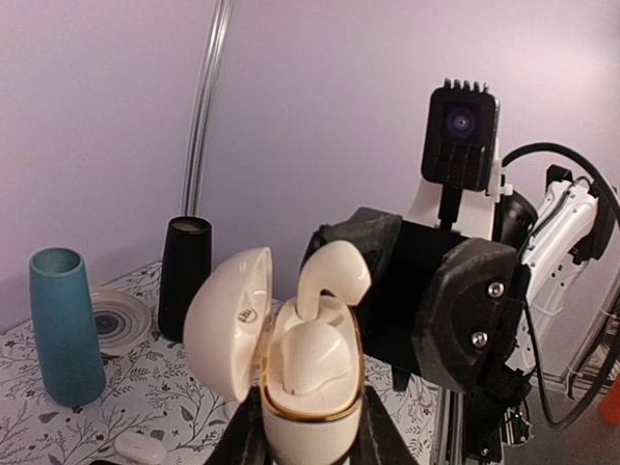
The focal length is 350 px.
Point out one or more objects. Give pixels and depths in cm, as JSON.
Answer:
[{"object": "white oval case", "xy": [139, 449], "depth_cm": 34.1}, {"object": "plate", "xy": [120, 321], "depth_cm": 57.3}, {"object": "teal vase", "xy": [64, 325], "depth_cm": 34.0}, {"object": "black cylinder", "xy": [185, 273], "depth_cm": 54.2}, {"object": "charging case", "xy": [307, 418], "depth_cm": 6.1}]

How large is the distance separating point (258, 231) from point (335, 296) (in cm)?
76.3

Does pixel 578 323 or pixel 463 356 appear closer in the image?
pixel 463 356

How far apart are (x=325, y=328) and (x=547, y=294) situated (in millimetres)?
449

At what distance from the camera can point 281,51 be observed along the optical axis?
2.334 feet

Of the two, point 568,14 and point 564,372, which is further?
point 564,372

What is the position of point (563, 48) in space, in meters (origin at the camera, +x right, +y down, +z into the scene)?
(0.493, -0.353, 0.499)

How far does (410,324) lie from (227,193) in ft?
2.443

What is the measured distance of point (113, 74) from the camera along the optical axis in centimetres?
53.9

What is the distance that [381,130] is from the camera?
2.231 ft

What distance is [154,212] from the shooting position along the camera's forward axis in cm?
77.8

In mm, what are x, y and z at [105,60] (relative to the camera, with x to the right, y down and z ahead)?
(-367, -304, 509)

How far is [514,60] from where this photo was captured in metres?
0.547

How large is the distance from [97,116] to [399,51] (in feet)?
1.939

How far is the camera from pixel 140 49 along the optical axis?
573 mm

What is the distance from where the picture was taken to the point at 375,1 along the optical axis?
61.3 centimetres

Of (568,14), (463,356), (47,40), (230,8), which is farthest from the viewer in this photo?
(230,8)

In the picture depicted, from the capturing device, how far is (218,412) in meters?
0.461
